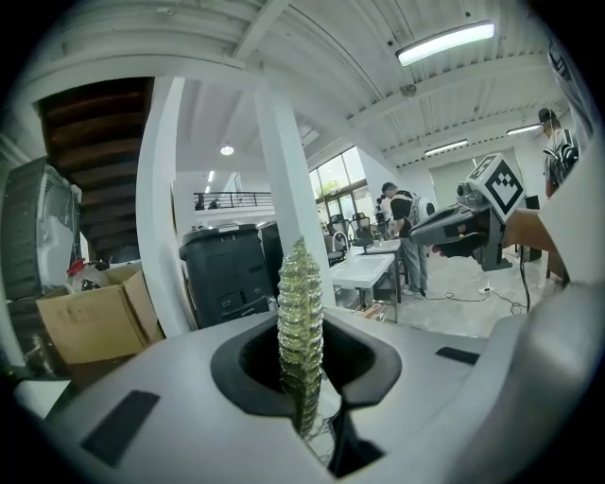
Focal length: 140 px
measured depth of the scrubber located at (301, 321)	7.2 cm
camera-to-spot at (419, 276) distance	171.0 cm
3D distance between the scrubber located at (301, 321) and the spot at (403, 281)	283.8 cm
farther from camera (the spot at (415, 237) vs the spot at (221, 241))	The spot at (221, 241)
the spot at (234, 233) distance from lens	92.7 cm
